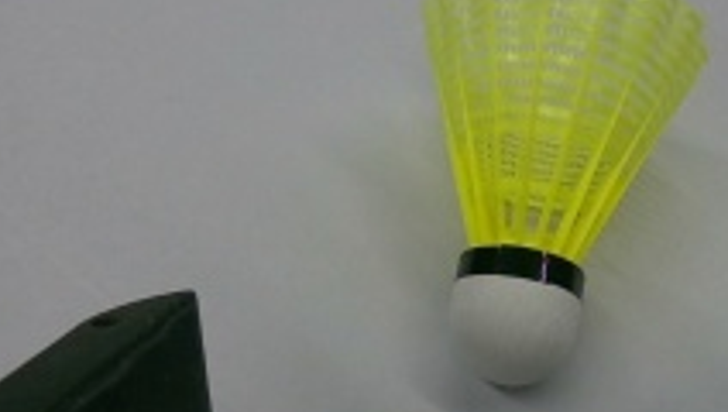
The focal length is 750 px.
[request] How far off is the point at <149, 166> from the point at <118, 18>? [centimeters] Number only.
[reply] 5.8
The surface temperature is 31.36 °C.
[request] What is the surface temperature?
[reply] 31.36 °C
[request] Tell me the distance between the camera and the point at <582, 15>. [centimeters] Number only.
[reply] 14.2
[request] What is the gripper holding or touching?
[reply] Nothing visible
[request] Let me know the depth of the yellow shuttlecock at <547, 193>. [centimeters] Number only.
[reply] 14.2
[request] Any idea how far the point at <722, 142> is from the yellow shuttlecock at <547, 193>? [centimeters] Number only.
[reply] 7.7
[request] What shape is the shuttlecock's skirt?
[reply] It is a cone that flares out from the base.
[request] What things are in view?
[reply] Yellow shuttlecock, dark gripper finger, grey-white surface
